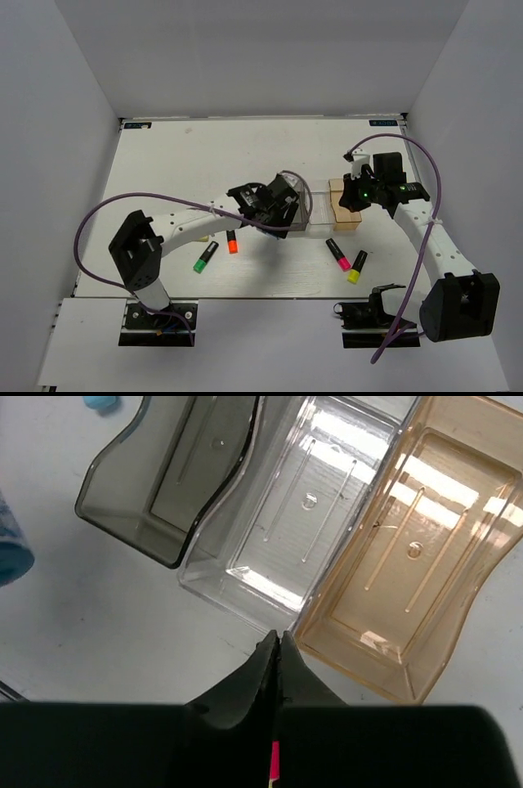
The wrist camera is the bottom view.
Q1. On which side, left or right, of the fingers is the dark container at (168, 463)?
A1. Left.

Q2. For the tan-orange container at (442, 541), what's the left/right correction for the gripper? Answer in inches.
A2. 4.1 inches to the right.

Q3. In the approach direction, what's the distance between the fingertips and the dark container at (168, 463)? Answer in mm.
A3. ~180 millimeters.

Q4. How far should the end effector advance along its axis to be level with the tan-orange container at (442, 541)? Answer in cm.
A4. ~11.1 centimeters.

